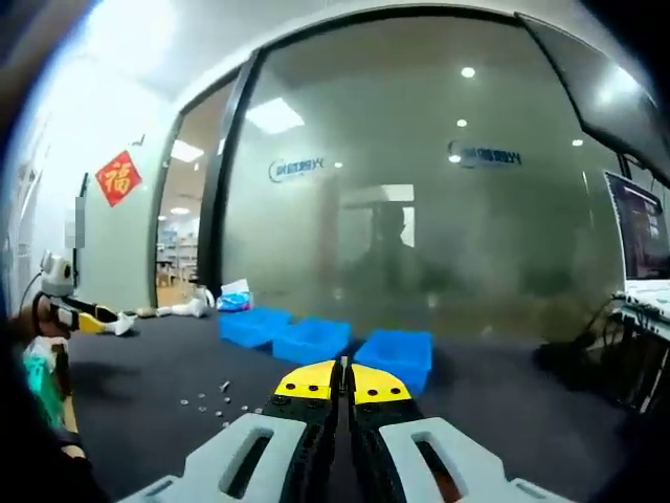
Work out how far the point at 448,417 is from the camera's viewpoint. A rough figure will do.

About 21 cm

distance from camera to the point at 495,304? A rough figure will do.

About 50 cm

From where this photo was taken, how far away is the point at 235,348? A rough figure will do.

About 41 cm

